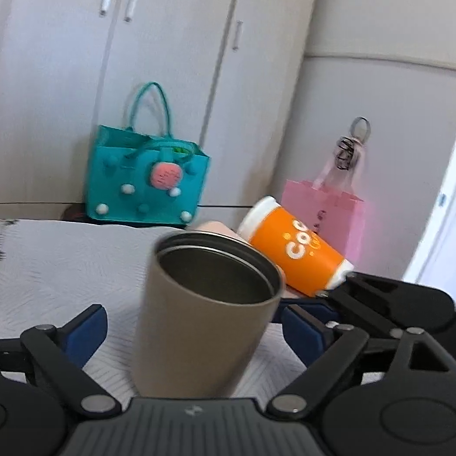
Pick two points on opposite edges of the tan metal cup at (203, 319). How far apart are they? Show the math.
Actual size ≈ 6.5 cm
Endpoints: (141, 307), (264, 331)
Size in pixels = sqrt((264 - 141)^2 + (331 - 307)^2) = 125 px
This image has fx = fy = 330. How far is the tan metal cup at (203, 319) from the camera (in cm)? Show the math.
Depth = focal length * actual size / size in pixels = 330 * 6.5 / 125 = 17.2 cm
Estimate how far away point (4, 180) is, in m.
0.777
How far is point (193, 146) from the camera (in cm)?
83.0
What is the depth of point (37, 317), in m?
0.233
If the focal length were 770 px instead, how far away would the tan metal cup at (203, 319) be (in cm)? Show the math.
Depth = focal length * actual size / size in pixels = 770 * 6.5 / 125 = 40.0 cm
